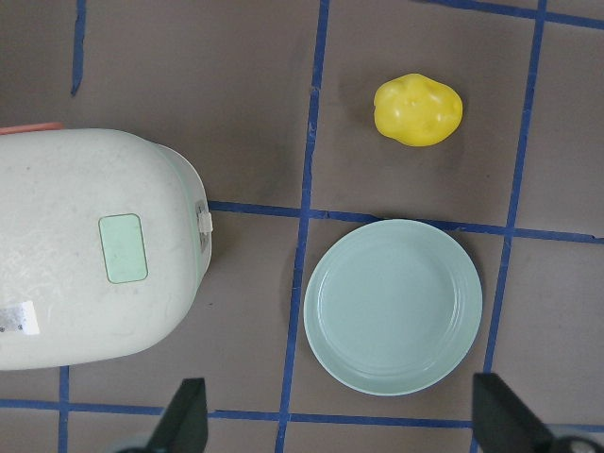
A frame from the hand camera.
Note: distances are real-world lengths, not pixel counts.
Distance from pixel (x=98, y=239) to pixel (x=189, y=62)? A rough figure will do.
243 mm
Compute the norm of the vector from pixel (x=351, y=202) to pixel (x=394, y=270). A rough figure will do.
91 mm
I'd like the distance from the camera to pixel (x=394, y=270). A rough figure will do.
492 mm
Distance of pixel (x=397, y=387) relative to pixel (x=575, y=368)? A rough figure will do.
229 mm
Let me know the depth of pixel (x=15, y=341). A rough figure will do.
288 mm
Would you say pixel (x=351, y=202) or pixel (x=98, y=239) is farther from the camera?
pixel (x=351, y=202)
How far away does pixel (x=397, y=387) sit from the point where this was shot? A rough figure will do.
502 mm
